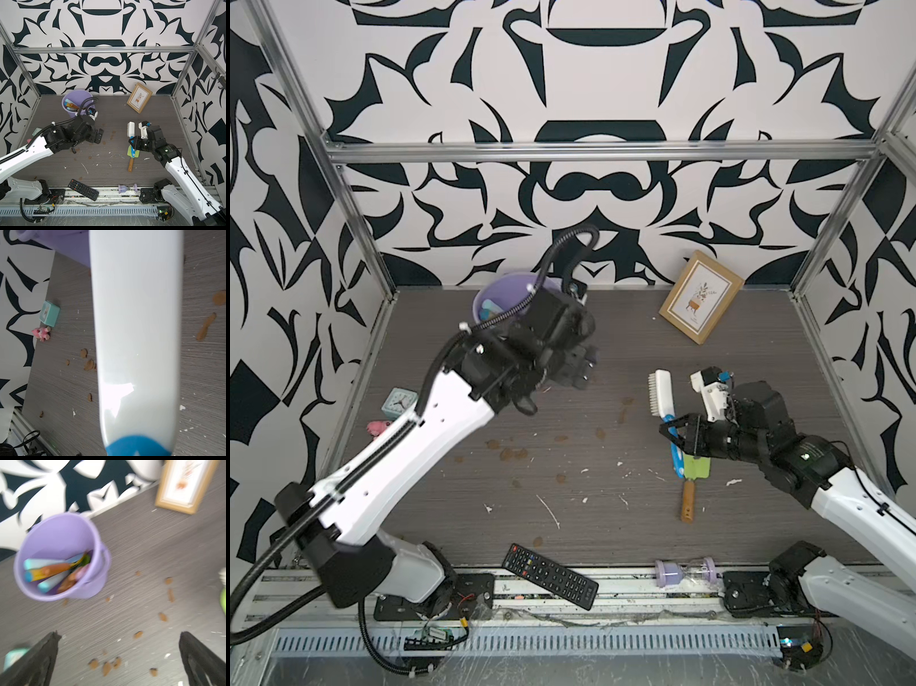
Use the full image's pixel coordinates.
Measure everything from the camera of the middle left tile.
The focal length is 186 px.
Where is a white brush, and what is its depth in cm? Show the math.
Position in the image: (137, 306)
Edges: (96, 358), (180, 358)
Apparent size = 180 - 96 = 84 px
Physical size ≈ 3.1 cm
Distance from the camera = focal length * physical size / apparent size = 186 * 3.1 / 84 = 6.9 cm
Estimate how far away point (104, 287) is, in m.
0.066
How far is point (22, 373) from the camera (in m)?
0.664
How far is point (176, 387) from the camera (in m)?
0.069
